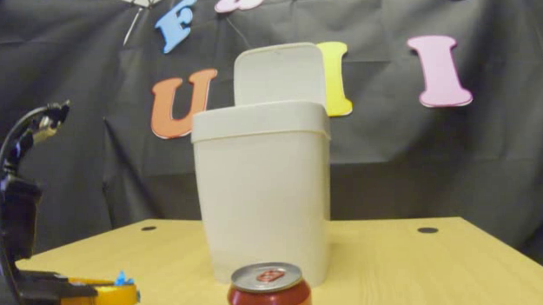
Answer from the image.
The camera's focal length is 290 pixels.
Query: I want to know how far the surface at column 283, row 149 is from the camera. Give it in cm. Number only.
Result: 37.2
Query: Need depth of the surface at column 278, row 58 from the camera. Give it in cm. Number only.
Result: 55.9
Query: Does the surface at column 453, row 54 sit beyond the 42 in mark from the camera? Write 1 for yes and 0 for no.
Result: 0
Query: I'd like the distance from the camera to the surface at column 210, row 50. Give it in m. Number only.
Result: 1.062
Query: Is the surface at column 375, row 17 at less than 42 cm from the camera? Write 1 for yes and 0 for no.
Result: 0
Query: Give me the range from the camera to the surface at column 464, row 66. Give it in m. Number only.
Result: 0.669
